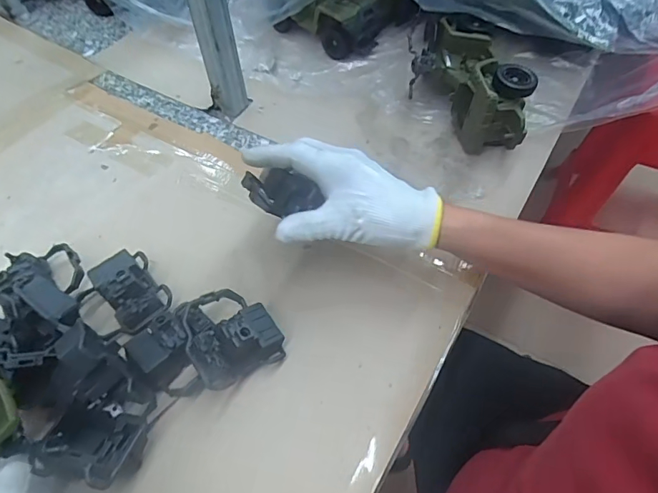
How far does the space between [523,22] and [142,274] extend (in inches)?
19.33

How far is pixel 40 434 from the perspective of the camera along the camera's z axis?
351 mm

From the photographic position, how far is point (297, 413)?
0.352 m

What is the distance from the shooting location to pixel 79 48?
68.3cm

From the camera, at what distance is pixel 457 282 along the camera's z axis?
0.420 metres

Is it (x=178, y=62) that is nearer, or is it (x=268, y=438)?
(x=268, y=438)

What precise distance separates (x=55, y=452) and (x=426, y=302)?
0.299 meters

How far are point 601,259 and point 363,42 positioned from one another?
0.419 meters

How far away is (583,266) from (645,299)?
0.053 m

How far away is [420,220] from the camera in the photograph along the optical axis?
0.356 meters

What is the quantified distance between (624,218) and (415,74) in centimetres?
122.3

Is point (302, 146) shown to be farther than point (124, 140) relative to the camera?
No

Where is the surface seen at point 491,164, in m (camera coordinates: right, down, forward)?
(0.182, -0.092, 0.519)

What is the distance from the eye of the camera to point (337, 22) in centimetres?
60.1

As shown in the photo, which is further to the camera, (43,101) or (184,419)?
(43,101)

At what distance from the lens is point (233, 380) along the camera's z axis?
0.347 m

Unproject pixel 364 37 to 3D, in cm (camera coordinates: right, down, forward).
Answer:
(4.7, -27.8, 61.6)

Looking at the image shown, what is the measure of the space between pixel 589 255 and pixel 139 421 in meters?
0.364

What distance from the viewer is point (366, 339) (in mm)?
386

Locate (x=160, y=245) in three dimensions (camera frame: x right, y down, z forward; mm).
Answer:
(-165, -1, 452)

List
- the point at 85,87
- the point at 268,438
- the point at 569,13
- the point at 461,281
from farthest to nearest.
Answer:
the point at 85,87
the point at 569,13
the point at 461,281
the point at 268,438

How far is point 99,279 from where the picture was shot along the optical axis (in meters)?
0.396

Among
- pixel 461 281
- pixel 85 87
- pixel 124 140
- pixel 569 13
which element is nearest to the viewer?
pixel 461 281
